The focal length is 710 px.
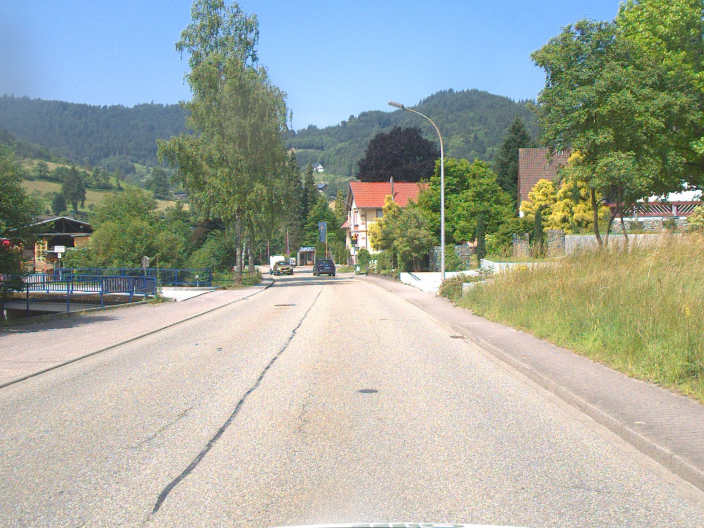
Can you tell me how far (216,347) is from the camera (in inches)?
520

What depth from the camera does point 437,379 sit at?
9.35 metres

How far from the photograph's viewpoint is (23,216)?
19.7m

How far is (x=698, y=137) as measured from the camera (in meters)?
24.2

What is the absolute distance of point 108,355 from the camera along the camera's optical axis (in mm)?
12692

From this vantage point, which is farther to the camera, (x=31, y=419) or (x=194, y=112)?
(x=194, y=112)

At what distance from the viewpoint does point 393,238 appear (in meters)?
51.6

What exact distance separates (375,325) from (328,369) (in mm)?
7138

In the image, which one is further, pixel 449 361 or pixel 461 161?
pixel 461 161

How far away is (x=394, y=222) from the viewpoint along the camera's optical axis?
170 ft

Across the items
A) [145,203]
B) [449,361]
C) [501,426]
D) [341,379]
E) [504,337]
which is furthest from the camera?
[145,203]

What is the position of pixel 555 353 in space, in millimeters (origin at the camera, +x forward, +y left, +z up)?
(10781, -3098, -1313)

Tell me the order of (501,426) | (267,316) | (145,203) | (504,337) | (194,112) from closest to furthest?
(501,426) → (504,337) → (267,316) → (194,112) → (145,203)

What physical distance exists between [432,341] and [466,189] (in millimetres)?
44280

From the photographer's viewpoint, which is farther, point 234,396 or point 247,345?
point 247,345

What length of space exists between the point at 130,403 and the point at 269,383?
67.9 inches

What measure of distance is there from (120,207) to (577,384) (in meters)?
51.4

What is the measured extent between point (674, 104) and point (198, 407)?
19.7 metres

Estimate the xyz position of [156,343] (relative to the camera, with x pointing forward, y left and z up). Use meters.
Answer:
(14.54, 3.96, -1.54)

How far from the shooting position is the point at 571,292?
13.8 metres

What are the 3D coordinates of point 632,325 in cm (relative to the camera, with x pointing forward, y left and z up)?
(999, -398, -83)

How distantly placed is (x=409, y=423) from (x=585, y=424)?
1.67 metres

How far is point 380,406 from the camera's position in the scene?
7.59m
